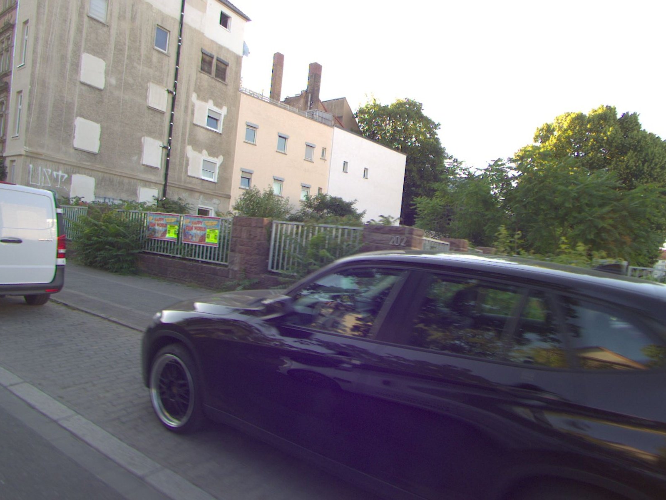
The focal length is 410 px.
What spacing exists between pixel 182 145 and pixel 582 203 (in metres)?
26.0

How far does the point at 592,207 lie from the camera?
13580 millimetres

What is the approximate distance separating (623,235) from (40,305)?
15558 mm

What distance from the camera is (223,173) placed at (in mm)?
32826

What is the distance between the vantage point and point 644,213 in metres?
12.7

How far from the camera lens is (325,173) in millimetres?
39768

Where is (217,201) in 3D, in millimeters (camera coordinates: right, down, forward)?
(-8941, -3660, 32584)

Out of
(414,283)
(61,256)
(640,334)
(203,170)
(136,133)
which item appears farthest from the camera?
(203,170)

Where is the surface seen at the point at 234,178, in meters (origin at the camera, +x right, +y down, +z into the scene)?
(-7.88, -5.48, 33.65)

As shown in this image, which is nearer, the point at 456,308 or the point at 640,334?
the point at 640,334

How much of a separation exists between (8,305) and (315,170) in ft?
109

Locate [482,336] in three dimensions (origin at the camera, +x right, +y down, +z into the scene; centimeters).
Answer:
(124, 69, 332)

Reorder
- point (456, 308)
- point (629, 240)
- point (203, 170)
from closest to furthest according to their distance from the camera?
point (456, 308)
point (629, 240)
point (203, 170)

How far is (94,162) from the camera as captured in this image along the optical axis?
25486 millimetres

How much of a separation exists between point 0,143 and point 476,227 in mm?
27110

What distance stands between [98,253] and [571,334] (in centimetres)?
1262

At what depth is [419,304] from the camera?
7.42ft

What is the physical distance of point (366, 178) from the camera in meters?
43.5

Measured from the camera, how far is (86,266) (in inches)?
494

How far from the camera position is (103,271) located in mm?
11910

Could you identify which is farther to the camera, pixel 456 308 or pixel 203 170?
pixel 203 170

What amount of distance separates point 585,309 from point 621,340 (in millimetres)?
925

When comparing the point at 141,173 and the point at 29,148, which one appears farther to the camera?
the point at 141,173
